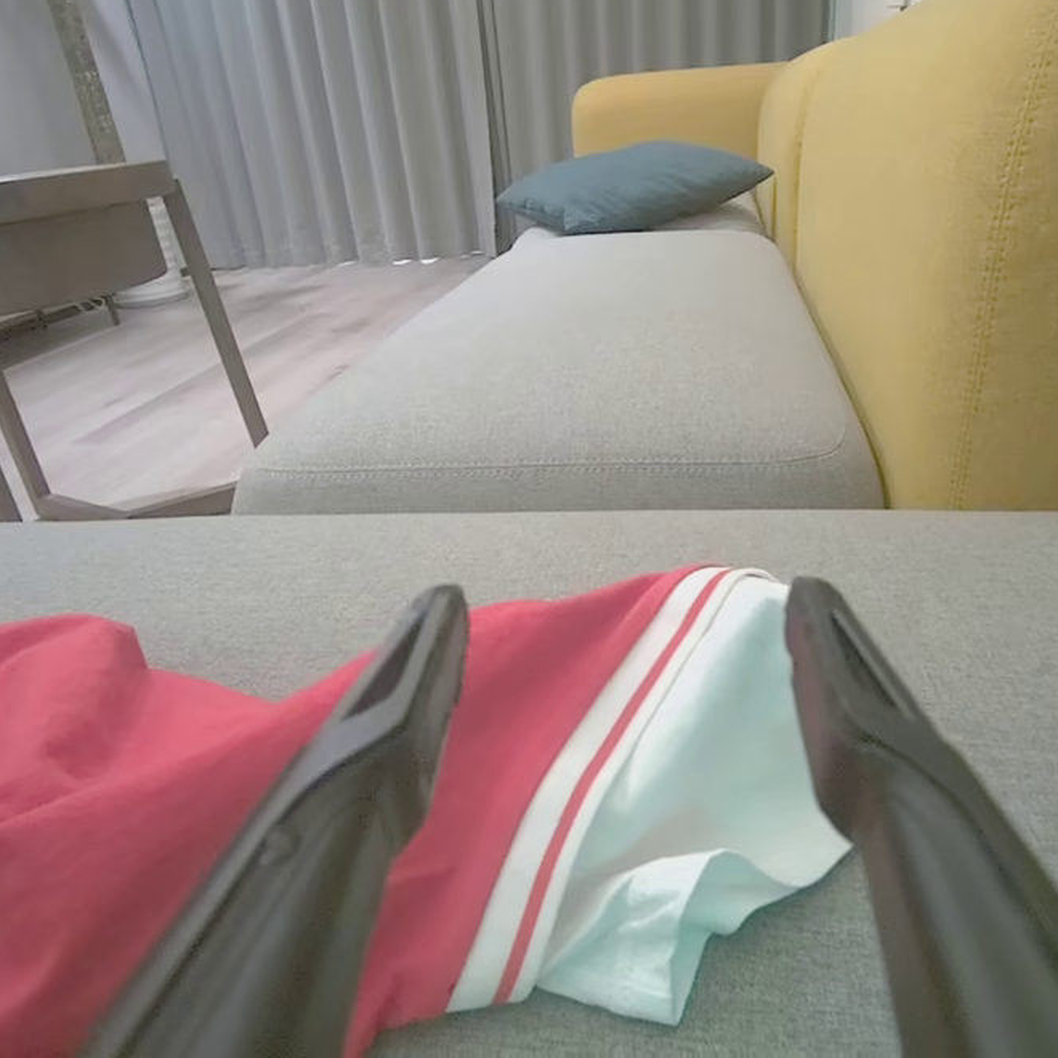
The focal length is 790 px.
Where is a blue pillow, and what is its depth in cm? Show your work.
Location: (653, 181)
Opposite edges: (516, 214), (754, 160)
Apparent span = √((754 - 516)² + (214 - 160)²) = 244 px
Real span ≈ 53.2 cm
Distance = focal length · real span / apparent span = 790 · 53.2 / 244 = 172.2 cm
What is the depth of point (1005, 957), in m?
0.060
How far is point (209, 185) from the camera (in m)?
3.712
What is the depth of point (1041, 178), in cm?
45.4
